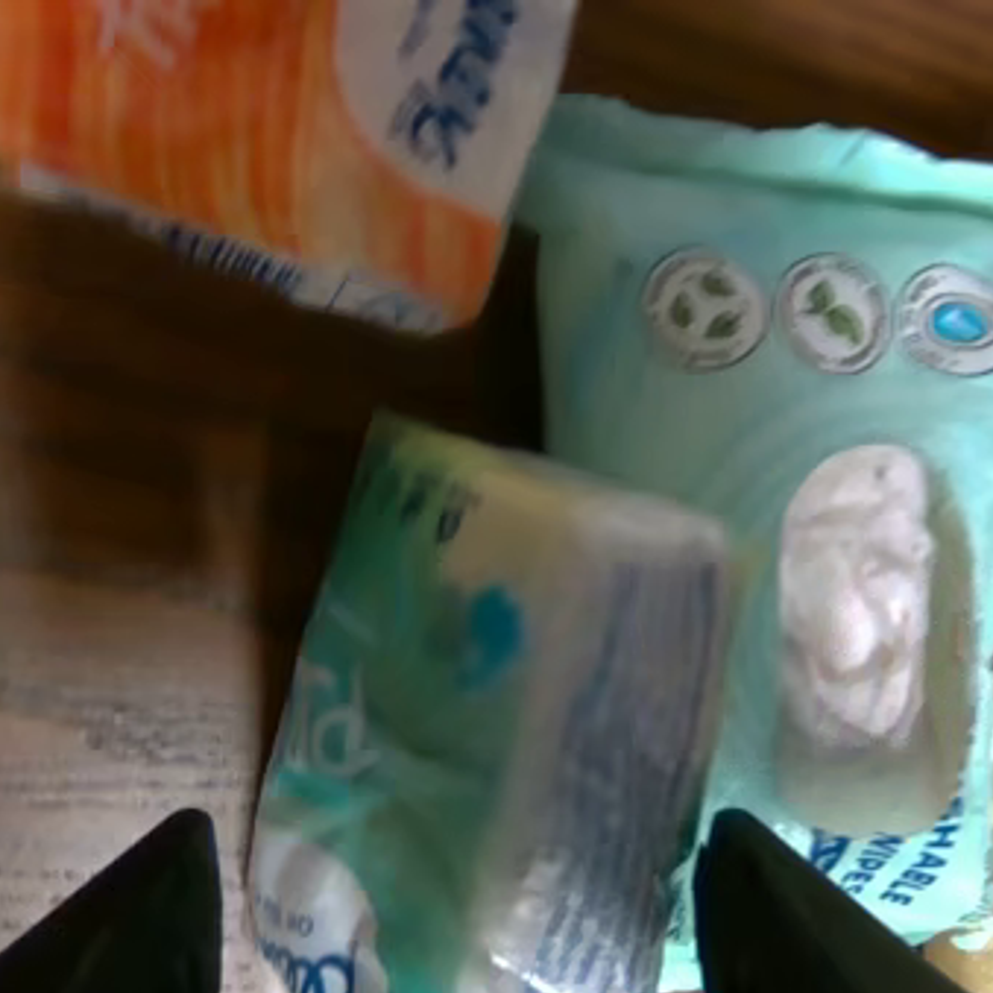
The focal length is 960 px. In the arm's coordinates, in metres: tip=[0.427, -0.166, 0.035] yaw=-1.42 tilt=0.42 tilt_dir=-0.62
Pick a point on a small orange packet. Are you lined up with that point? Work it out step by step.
Small orange packet: at (303, 133)
Where the gripper would land: (440, 865)
Error right in the picture ≈ -0.011 m
Error up in the picture ≈ 0.072 m
Picture right, in the arm's axes = (cos(yaw), sin(yaw)) = (cos(-1.42), sin(-1.42)) = (0.150, -0.989)
Picture up, in the arm's axes = (-sin(yaw), cos(yaw)) = (0.989, 0.150)
Move = error right · picture right + error up · picture up = -0.011 · (0.150, -0.989) + 0.072 · (0.989, 0.150) = (0.070, 0.022) m
Target = tip + move = (0.427, -0.166) + (0.070, 0.022) = (0.497, -0.144) m
Length of the move = √(0.070² + 0.022²) = 0.073 m
Lined up (within 0.02 m)? 0.073 ≥ 0.02, so no
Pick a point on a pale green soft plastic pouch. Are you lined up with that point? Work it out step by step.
Pale green soft plastic pouch: at (815, 288)
Where the gripper would land: (440, 865)
Error right in the picture ≈ 0.045 m
Error up in the picture ≈ 0.059 m
Picture right, in the arm's axes = (cos(yaw), sin(yaw)) = (cos(-1.42), sin(-1.42)) = (0.150, -0.989)
Picture up, in the arm's axes = (-sin(yaw), cos(yaw)) = (0.989, 0.150)
Move = error right · picture right + error up · picture up = 0.045 · (0.150, -0.989) + 0.059 · (0.989, 0.150) = (0.065, -0.036) m
Target = tip + move = (0.427, -0.166) + (0.065, -0.036) = (0.492, -0.202) m
Length of the move = √(0.065² + (-0.036)²) = 0.074 m
Lined up (within 0.02 m)? 0.074 ≥ 0.02, so no
